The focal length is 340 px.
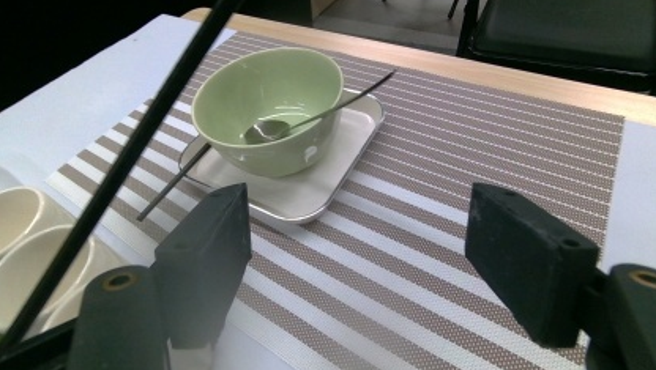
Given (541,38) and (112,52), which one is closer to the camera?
(112,52)

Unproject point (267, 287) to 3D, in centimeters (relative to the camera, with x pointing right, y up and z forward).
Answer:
(-4.2, -7.1, 23.6)

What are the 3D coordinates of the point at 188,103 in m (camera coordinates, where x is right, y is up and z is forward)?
(-0.157, 0.092, 0.384)

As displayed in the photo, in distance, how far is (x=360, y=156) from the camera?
0.29m

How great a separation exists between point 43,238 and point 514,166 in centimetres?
33.2

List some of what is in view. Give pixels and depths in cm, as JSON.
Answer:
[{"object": "spoon", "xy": [272, 129], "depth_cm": 30.3}, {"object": "tray", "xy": [342, 162], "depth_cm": 29.2}]

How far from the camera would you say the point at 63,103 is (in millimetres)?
422

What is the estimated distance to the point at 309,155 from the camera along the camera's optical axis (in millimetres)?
261

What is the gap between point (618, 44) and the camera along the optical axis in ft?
2.34

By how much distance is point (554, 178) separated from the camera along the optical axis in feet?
0.85

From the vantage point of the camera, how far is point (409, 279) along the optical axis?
22.6cm

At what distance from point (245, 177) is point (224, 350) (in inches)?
5.48

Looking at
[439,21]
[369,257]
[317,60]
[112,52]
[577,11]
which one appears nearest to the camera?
[369,257]

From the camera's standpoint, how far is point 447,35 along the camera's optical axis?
5.026 feet

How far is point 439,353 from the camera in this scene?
0.20 metres

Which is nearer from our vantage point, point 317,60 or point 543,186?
point 543,186

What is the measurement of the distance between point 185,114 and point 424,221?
0.905 ft

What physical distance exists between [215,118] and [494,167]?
0.23m
